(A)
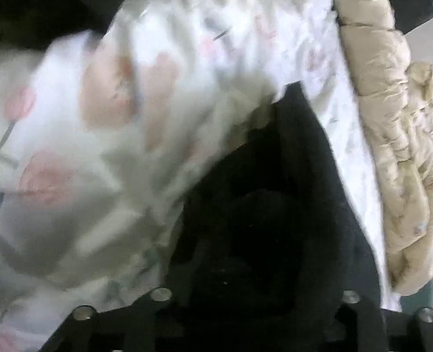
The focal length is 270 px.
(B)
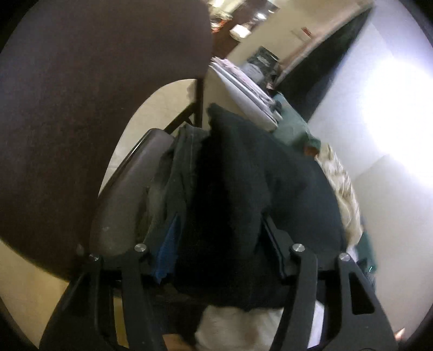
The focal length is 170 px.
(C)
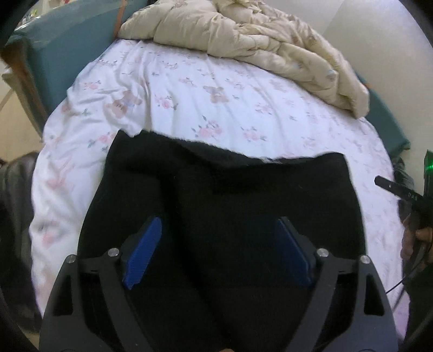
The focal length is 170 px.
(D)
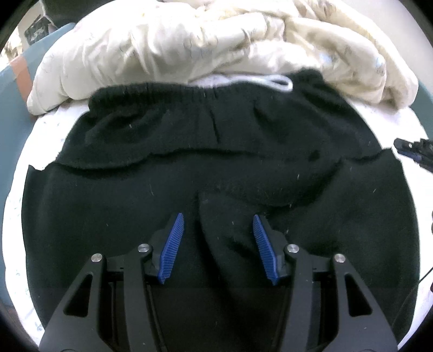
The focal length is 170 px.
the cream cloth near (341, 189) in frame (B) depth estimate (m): 0.999
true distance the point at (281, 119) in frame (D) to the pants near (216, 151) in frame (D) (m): 0.087
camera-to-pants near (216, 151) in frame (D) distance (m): 0.160
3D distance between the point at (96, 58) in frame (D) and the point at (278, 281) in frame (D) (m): 0.348
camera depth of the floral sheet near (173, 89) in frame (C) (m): 0.300
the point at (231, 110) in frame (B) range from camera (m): 0.638
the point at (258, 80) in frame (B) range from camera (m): 1.212
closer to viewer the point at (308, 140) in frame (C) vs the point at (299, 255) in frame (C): point at (299, 255) in frame (C)
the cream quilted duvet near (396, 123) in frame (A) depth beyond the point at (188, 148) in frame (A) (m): 0.451
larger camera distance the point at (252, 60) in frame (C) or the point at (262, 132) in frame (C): point at (252, 60) in frame (C)
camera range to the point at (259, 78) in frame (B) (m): 1.200
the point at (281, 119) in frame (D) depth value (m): 0.175
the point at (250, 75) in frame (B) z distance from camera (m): 1.208
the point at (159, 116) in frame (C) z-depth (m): 0.257
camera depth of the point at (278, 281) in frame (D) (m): 0.063
